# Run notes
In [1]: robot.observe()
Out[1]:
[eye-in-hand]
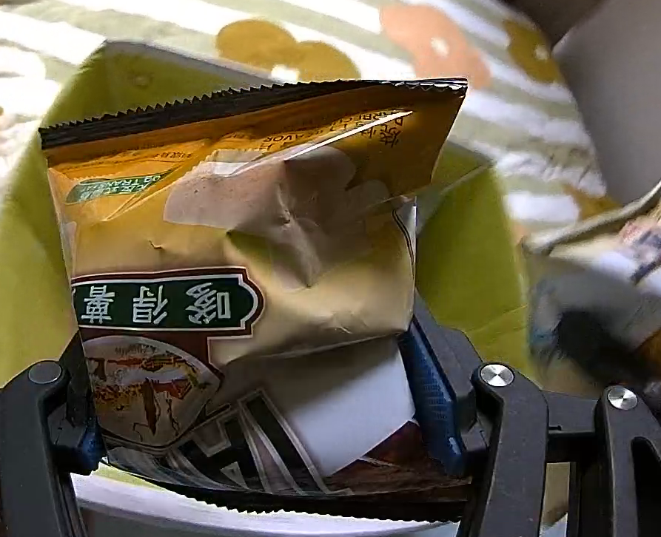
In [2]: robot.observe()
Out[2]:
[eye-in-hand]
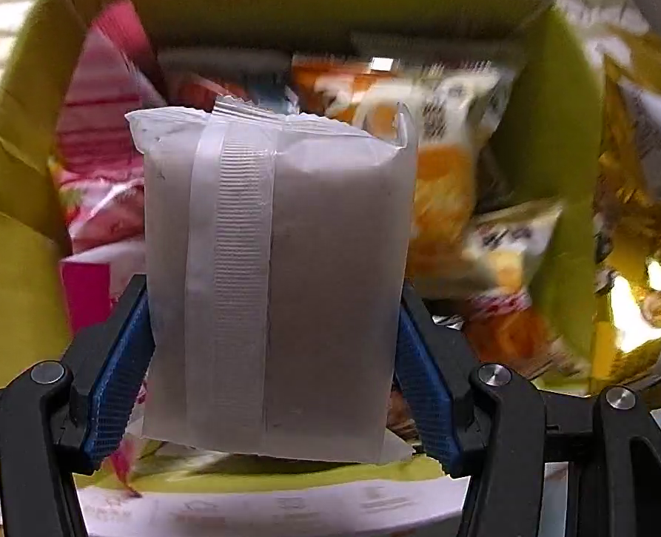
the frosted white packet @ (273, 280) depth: 9.8 centimetres.
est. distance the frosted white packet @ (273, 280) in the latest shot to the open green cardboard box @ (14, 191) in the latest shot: 13.4 centimetres.
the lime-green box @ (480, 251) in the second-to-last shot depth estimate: 32.1 centimetres.
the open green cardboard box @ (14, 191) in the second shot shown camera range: 15.4 centimetres.
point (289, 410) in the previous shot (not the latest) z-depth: 7.9 centimetres.
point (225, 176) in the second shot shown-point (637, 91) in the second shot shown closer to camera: Point (225, 176) in the second shot shown.
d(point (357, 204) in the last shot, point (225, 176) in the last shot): 2.9 centimetres.
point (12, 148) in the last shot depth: 15.1 centimetres.
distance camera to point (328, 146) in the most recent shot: 9.9 centimetres.
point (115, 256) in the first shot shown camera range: 7.5 centimetres.
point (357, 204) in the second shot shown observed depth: 9.8 centimetres.
